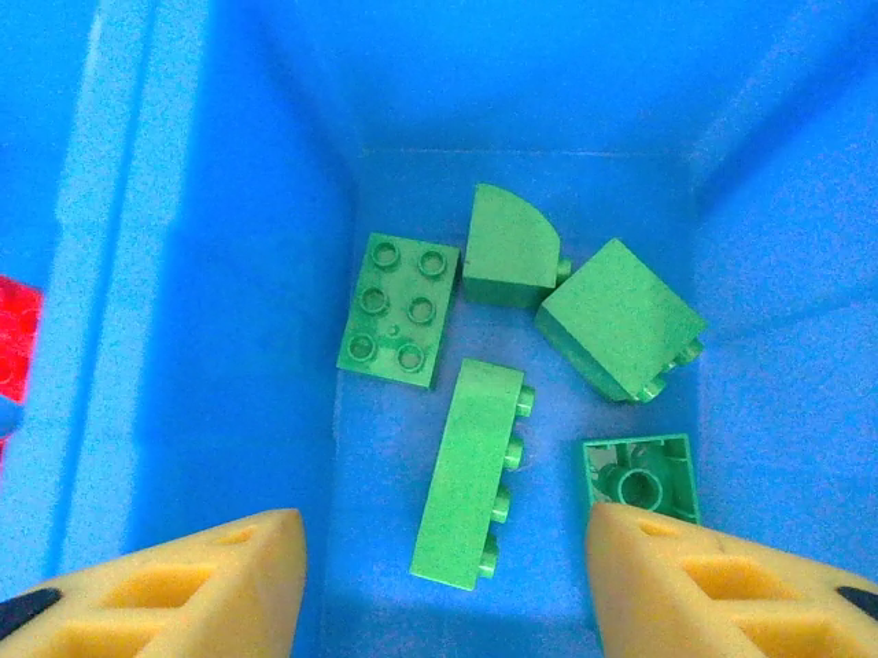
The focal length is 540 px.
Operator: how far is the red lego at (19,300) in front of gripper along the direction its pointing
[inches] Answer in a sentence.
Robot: The fingertips would come level with the red lego at (19,300) after a forward move of 3.4in.
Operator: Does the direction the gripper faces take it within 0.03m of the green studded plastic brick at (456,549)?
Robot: No.
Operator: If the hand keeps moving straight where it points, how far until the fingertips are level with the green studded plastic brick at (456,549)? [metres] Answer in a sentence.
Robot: Along the gripper's pointing direction, the green studded plastic brick at (456,549) lies ahead of the fingertips by 0.040m.
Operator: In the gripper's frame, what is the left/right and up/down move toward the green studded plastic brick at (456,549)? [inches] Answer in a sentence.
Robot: The alignment correction needed for the green studded plastic brick at (456,549) in the gripper's frame is 0.1in right and 1.9in down.
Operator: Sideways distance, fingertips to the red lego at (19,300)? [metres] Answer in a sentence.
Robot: The lateral move that lines the hand up with the red lego at (19,300) is 0.134m left.
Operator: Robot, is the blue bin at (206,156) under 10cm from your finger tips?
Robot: Yes.
